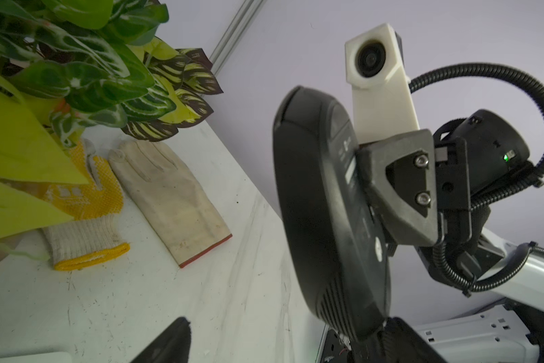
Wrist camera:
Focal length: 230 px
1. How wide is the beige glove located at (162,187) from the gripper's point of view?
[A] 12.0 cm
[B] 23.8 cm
[A] 12.0 cm
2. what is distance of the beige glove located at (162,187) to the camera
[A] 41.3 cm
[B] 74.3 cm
[A] 41.3 cm
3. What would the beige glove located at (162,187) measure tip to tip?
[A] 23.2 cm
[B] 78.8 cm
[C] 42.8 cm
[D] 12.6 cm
[A] 23.2 cm
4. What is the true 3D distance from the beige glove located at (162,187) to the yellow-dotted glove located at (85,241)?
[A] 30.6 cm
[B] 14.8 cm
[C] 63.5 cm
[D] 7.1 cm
[B] 14.8 cm
